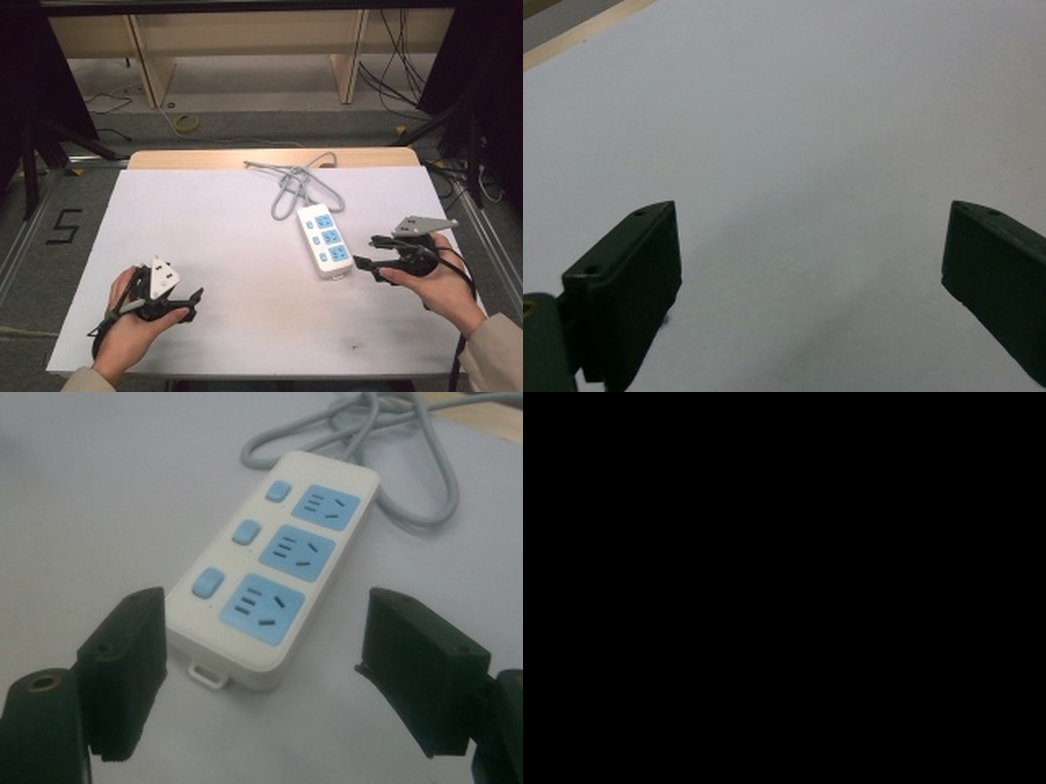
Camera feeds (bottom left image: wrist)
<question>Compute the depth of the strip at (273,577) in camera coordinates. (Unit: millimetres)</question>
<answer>About 192 millimetres from the camera.</answer>
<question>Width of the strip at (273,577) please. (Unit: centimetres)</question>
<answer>That'd be about 7.2 centimetres.</answer>
